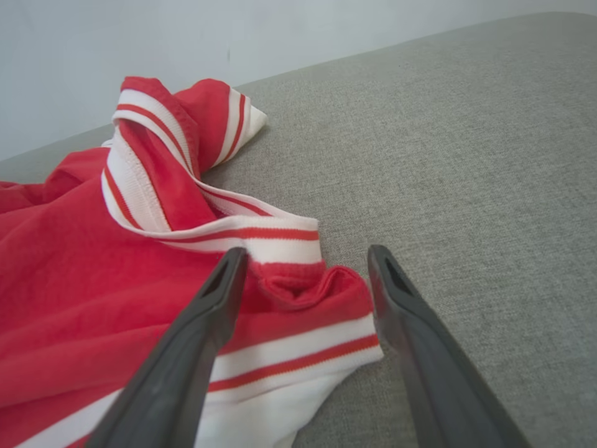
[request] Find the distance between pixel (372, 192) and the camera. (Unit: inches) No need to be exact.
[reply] Close to 6 in.
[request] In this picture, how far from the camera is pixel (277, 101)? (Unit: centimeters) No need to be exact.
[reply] Roughly 24 cm from the viewpoint.
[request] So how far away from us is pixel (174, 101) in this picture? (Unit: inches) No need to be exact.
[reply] Somewhere near 6 in.
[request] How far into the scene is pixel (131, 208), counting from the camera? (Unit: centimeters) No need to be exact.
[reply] I'd say 14 cm.
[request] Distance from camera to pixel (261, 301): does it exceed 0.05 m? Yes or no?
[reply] Yes
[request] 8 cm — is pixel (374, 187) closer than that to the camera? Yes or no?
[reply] No
